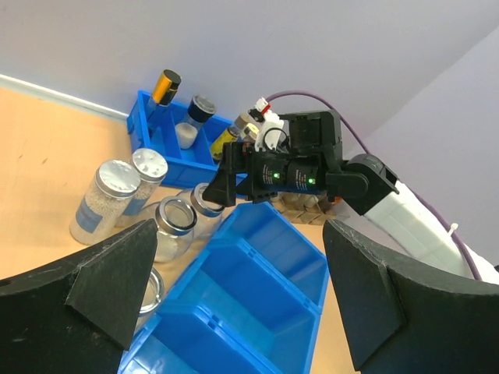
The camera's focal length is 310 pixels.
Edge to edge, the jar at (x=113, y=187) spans 5.5 centimeters.
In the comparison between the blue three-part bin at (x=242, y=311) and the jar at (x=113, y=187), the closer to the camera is the jar.
